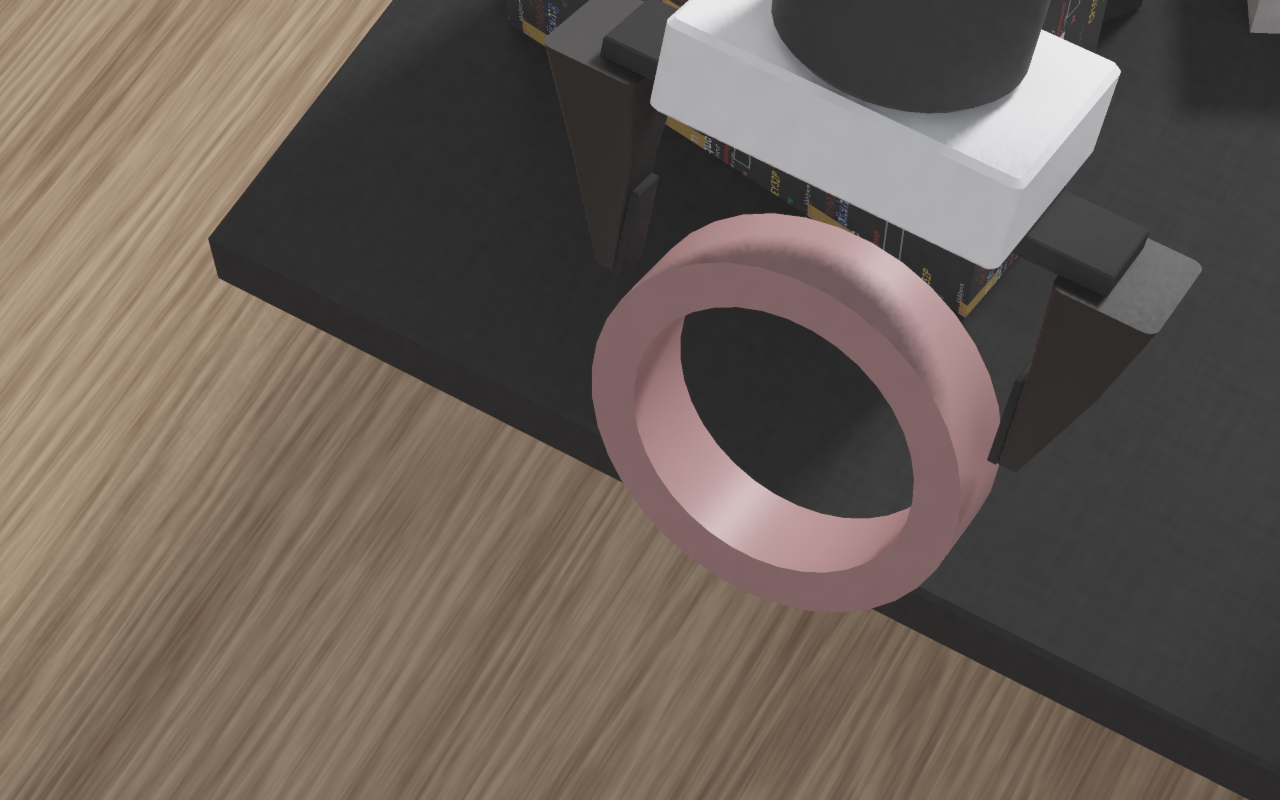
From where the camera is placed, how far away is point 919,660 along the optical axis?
166.0 centimetres

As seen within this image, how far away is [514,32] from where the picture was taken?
1.003 meters

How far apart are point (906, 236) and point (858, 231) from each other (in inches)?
0.94

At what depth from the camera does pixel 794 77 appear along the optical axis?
1.911 ft

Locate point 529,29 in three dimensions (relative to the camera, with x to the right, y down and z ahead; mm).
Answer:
(-40, -134, 997)

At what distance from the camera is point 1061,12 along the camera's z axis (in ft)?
2.713

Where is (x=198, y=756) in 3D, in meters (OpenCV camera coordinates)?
(-0.262, 0.211, 1.632)

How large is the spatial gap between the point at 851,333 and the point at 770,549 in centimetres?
8.0

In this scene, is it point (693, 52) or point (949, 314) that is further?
point (949, 314)

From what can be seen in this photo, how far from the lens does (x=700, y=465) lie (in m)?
0.702

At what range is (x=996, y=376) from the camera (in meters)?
0.930

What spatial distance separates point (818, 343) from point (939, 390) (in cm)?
30.3

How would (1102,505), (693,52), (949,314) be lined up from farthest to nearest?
1. (1102,505)
2. (949,314)
3. (693,52)

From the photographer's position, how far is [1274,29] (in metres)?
0.998

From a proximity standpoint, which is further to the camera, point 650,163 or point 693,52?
point 650,163

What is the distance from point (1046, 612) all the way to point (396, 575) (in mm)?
853

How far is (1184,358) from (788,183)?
0.148 m

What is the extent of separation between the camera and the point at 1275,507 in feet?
2.967

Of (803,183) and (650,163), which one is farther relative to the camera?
(803,183)

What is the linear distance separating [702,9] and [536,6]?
0.394 meters

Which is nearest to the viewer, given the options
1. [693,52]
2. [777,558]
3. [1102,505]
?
[693,52]

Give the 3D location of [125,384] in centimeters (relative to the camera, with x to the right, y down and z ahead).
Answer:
(-32.9, -1.0, 175.9)

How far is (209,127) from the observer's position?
73.15 inches
